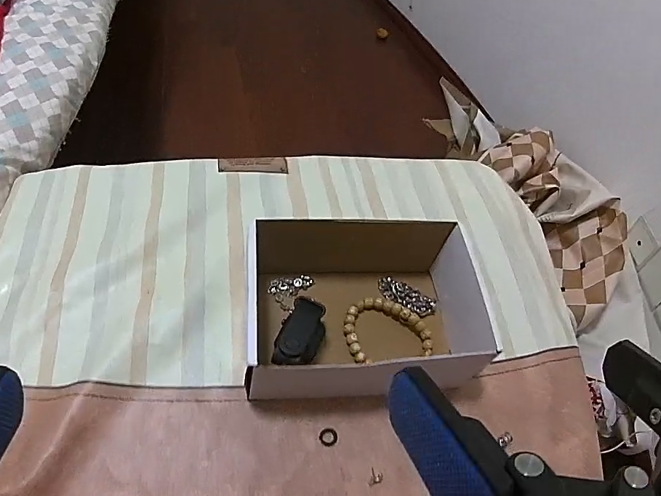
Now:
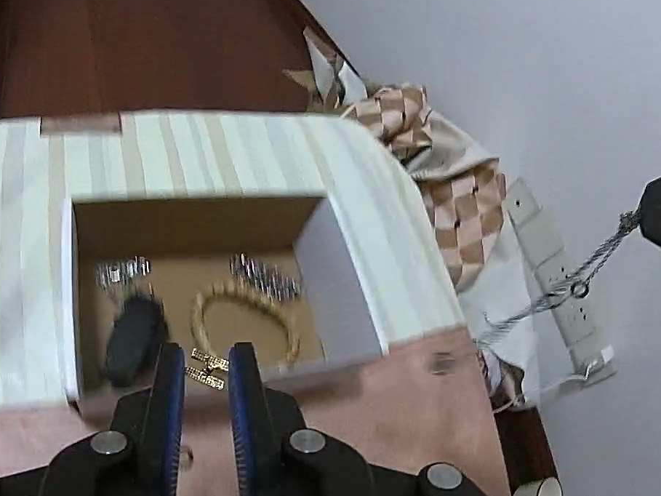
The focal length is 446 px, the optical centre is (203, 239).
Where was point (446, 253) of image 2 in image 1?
[570, 292]
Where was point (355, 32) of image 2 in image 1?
[489, 81]
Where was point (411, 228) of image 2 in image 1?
[532, 259]
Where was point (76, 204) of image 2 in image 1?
[258, 221]
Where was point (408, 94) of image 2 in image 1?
[536, 139]
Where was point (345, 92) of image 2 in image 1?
[480, 139]
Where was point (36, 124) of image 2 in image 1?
[214, 164]
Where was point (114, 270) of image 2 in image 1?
[282, 284]
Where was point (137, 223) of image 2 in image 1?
[305, 244]
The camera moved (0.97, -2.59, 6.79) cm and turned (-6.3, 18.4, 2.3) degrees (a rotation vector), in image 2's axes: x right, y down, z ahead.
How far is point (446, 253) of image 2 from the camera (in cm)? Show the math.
In image 1: (570, 292)
Lens distortion: too large to triangulate
Estimated depth: about 70.5 cm
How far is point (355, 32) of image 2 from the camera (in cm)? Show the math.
In image 1: (489, 81)
Lens distortion: too large to triangulate
Estimated depth: about 116.3 cm
